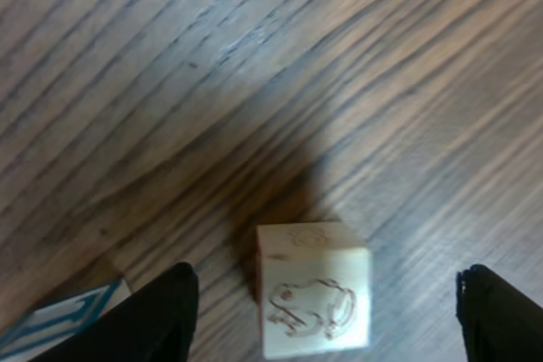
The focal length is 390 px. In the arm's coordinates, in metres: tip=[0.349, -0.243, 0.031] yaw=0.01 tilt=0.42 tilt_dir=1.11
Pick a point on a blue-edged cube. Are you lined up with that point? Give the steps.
Blue-edged cube: pixel (49, 320)
Spot straight below the gripper: (314, 267)
Error right in the picture ≈ -0.074 m
Error up in the picture ≈ -0.018 m
Picture right, in the arm's axes = (cos(yaw), sin(yaw)) = (cos(0.01), sin(0.01)) = (1.000, 0.010)
Picture up, in the arm's axes = (-sin(yaw), cos(yaw)) = (-0.010, 1.000)
Move = error right · picture right + error up · picture up = -0.074 · (1.000, 0.010) + (-0.018) · (-0.010, 1.000) = (-0.074, -0.019) m
Target = tip + move = (0.349, -0.243) + (-0.074, -0.019) = (0.275, -0.262) m
Length of the move = √((-0.074)² + (-0.019)²) = 0.076 m
Lined up (within 0.02 m)? 0.076 ≥ 0.02, so no
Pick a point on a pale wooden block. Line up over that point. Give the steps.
Pale wooden block: pixel (314, 302)
Spot straight below the gripper: (314, 267)
Error right in the picture ≈ 0.000 m
Error up in the picture ≈ -0.010 m
Picture right, in the arm's axes = (cos(yaw), sin(yaw)) = (cos(0.01), sin(0.01)) = (1.000, 0.010)
Picture up, in the arm's axes = (-sin(yaw), cos(yaw)) = (-0.010, 1.000)
Move = error right · picture right + error up · picture up = 0.000 · (1.000, 0.010) + (-0.010) · (-0.010, 1.000) = (0.000, -0.010) m
Target = tip + move = (0.349, -0.243) + (0.000, -0.010) = (0.349, -0.253) m
Length of the move = √(0.000² + (-0.010)²) = 0.010 m
Already lined up (within 0.02 m)? 0.010 < 0.02, so yes
